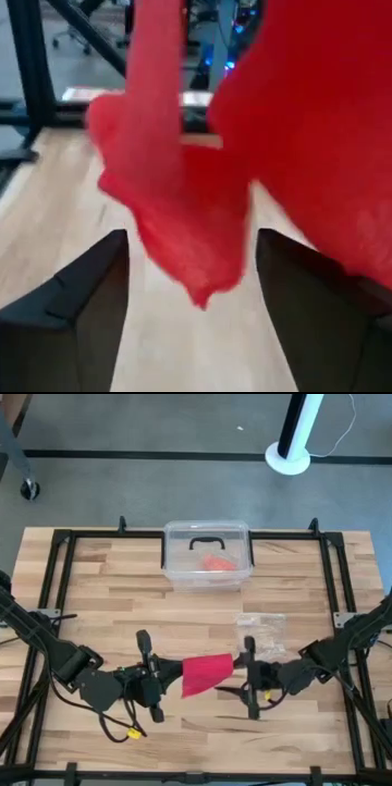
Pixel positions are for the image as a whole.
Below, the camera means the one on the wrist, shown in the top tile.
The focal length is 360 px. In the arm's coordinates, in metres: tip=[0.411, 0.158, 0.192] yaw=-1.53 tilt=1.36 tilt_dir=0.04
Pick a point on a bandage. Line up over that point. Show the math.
Bandage: at (193, 258)
Spot straight below the gripper: (194, 250)
Gap right in the picture: about 0.000 m
Gap up in the picture: about 0.001 m
Picture right, in the arm's axes = (cos(yaw), sin(yaw)) = (cos(-1.53), sin(-1.53)) = (0.041, -0.999)
Picture up, in the arm's axes = (-sin(yaw), cos(yaw)) = (0.999, 0.041)
Move = gap right * picture right + gap up * picture up = 0.000 * (0.041, -0.999) + 0.001 * (0.999, 0.041) = (0.001, 0.000) m
Target = tip + move = (0.411, 0.158) + (0.001, 0.000) = (0.412, 0.158) m
Distance to move = sqrt(0.001^2 + 0.000^2) = 0.001 m
Lined up before the move (within 0.02 m)? 0.001 < 0.02, so yes
